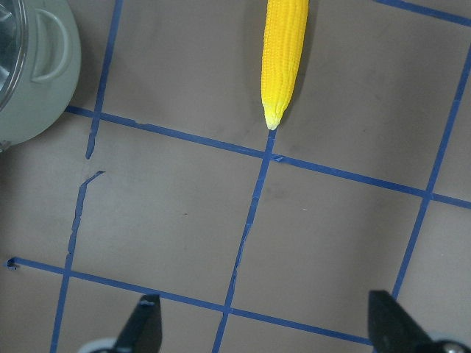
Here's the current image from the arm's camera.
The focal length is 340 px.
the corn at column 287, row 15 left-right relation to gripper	right
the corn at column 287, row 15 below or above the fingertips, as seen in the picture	above
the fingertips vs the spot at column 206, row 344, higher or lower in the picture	higher
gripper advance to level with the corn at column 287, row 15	27.6 centimeters
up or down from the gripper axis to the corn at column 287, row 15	up
